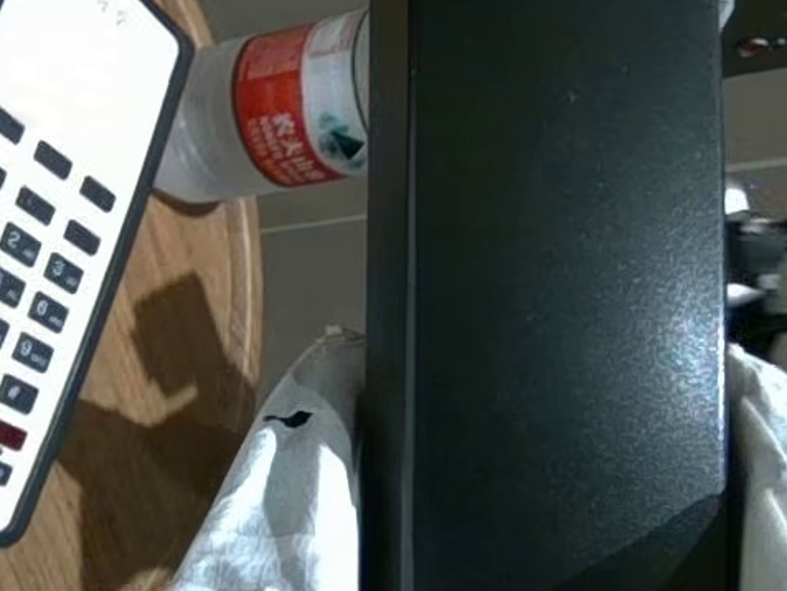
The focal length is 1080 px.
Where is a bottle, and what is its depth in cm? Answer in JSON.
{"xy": [269, 129], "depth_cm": 42.5}
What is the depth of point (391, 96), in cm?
9.7
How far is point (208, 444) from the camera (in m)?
0.511
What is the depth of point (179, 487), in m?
0.494
